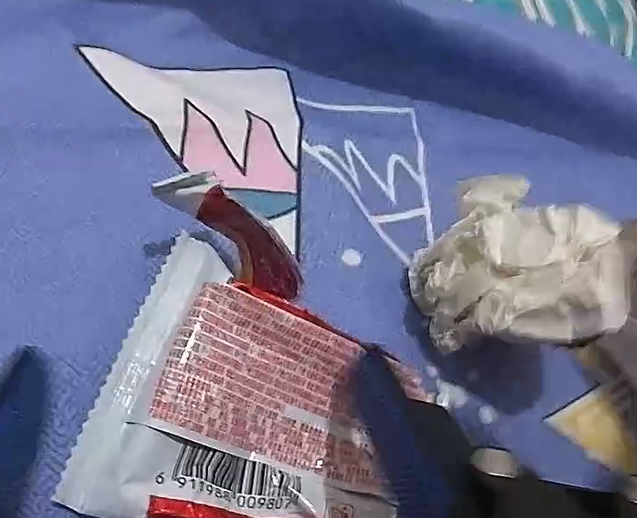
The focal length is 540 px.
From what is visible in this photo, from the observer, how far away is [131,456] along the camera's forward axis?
0.105 m

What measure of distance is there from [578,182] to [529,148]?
3.9 cm

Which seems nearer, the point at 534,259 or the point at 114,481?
the point at 114,481

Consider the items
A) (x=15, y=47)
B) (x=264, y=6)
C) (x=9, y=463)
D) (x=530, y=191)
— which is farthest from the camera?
(x=530, y=191)

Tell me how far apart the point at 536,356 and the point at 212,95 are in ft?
0.513

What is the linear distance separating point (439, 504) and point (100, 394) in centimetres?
7.6

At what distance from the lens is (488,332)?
0.148m

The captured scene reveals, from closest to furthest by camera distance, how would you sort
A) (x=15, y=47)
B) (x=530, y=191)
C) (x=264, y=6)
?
(x=15, y=47), (x=264, y=6), (x=530, y=191)

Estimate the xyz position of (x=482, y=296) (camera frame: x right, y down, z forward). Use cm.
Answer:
(4.7, 1.1, 14.8)

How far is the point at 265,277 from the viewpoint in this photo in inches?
5.38

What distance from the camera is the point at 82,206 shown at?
0.465 feet

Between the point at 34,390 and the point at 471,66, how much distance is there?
0.239 meters

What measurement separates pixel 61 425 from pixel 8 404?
0.031m

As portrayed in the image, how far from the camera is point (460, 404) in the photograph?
0.542 feet

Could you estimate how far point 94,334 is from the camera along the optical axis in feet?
0.413

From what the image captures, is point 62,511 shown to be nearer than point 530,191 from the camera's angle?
Yes

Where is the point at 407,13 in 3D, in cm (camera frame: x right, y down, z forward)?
(4.4, -10.9, 22.3)

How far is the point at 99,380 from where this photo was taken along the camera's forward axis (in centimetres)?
12.1

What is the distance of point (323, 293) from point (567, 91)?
21.9cm

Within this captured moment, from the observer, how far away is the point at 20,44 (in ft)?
0.527

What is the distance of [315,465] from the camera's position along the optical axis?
0.399 ft

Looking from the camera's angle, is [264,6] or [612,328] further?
[264,6]

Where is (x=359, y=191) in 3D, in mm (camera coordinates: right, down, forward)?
(15, -24, 195)
